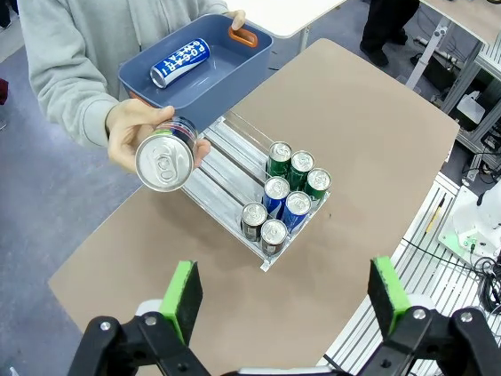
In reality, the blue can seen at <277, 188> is 0.045 m wide.
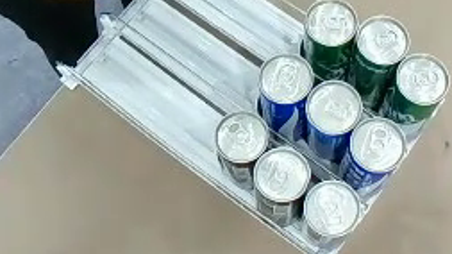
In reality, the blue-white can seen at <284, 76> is 0.041 m wide.
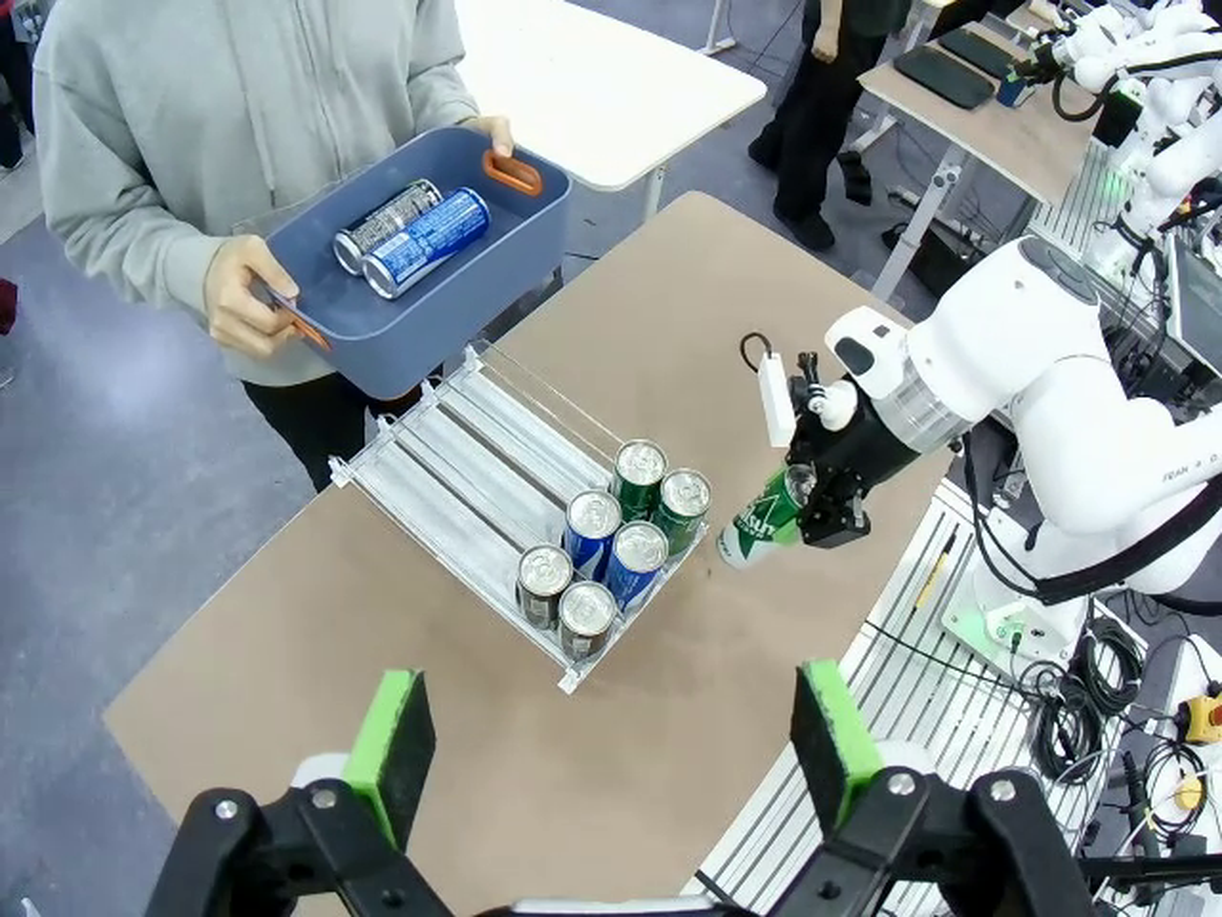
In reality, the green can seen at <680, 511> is 0.046 m wide.
